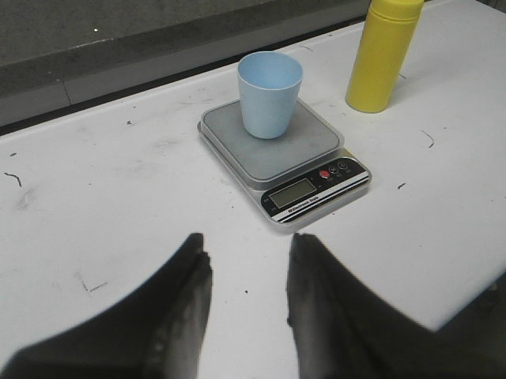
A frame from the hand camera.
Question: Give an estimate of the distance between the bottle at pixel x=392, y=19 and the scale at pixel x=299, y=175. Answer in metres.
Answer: ~0.223 m

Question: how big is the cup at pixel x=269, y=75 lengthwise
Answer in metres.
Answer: ~0.101 m

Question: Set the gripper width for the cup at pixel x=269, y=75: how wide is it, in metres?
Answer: ~0.064 m

